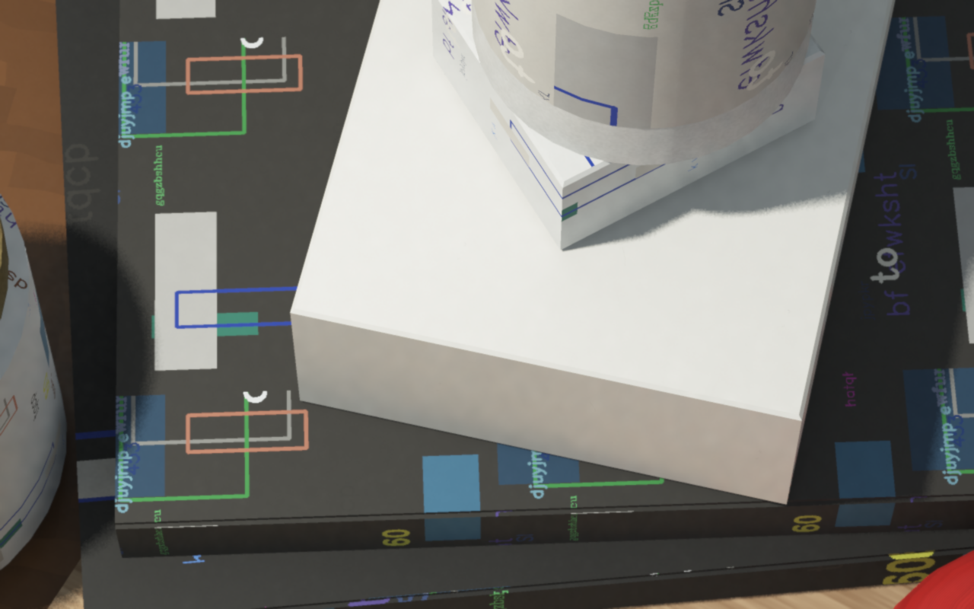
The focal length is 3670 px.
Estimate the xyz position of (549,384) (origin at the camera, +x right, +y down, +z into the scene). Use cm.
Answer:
(1.3, 1.6, 74.8)

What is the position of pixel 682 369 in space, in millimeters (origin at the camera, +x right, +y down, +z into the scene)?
(39, 13, 739)

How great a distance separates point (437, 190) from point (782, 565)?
112mm

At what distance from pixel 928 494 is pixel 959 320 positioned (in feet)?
0.138

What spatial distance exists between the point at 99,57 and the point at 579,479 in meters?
0.158

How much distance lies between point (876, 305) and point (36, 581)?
19.3 centimetres

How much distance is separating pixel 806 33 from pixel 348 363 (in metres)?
0.119

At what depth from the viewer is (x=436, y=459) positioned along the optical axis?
77.9cm

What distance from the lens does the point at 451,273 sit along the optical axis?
749mm

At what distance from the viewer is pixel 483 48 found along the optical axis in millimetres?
730

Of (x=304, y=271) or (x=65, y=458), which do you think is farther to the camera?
(x=65, y=458)

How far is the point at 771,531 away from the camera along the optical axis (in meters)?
0.787

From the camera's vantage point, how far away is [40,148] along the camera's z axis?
85.1 cm

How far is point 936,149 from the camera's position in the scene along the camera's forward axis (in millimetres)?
812

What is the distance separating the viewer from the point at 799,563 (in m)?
0.787

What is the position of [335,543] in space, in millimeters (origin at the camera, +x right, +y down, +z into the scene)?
(-32, 51, 784)

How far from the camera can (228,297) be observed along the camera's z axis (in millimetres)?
796

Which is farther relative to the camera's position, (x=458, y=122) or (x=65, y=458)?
(x=65, y=458)

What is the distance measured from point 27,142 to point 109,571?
0.118 metres

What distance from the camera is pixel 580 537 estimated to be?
0.786 metres
